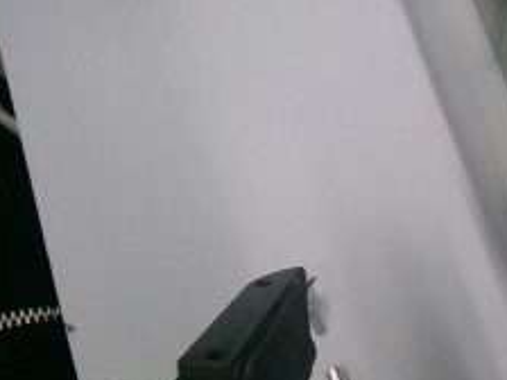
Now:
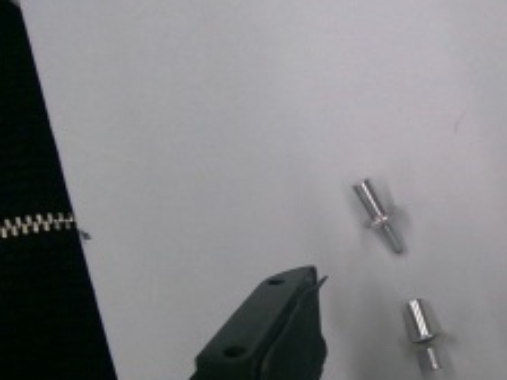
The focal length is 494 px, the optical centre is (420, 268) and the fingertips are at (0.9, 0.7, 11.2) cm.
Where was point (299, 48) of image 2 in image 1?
[243, 182]
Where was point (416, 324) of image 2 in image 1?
out of view
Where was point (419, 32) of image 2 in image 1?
[332, 169]
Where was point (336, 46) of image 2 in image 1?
[270, 180]
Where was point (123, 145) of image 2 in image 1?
[104, 255]
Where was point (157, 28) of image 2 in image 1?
[132, 167]
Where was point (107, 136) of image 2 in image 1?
[91, 248]
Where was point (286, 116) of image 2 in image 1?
[232, 232]
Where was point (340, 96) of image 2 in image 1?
[274, 216]
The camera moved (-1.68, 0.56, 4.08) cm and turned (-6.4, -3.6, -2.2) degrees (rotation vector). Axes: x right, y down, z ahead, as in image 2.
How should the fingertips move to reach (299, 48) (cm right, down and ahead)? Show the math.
Same point in image 1: (243, 182)
Lens distortion: small
With the camera's turn undone = (243, 182) rotated by (6.4, 3.6, 2.2) degrees = (278, 120)
Disparity in y = 120 − 48 = 72 px
Pixels from centre = 120 − 268 = -148 px
Depth = (focal length × move down − pixels from centre × move ahead) / disparity = (494 × 0.56 − (-148) × 4.08) / 72 = (276.64 − (-603.84)) / 72 = 880.48 / 72 = 12.2 cm
Right of the camera = (x − centre x) × depth / focal length = (299 − 420) × 12.2 / 494 = -3.0 cm
Down from the camera = (y − centre y) × depth / focal length = (48 − 268) × 12.2 / 494 = -5.4 cm
From the fingertips = (right, down, depth) − fingertips = (-3.0, -5.4, 12.2) − (0.9, 0.7, 11.2) = (-3.9, -6.1, 1.0) cm
Would closing now pinch that exact spot? no
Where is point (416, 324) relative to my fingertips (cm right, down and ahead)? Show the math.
Same point in image 1: out of view, so can't triangulate
Depth by eye ≈ 11.7 cm
Right of the camera = (x − centre x) × depth / focal length = (416 − 420) × 11.7 / 494 = -0.1 cm
Down from the camera = (y − centre y) × depth / focal length = (324 − 268) × 11.7 / 494 = 1.3 cm
From the fingertips = (right, down, depth) − fingertips = (-0.1, 1.3, 11.7) − (0.9, 0.7, 11.2) = (-1.0, 0.6, 0.5) cm
Would closing now pinch that exact spot? yes
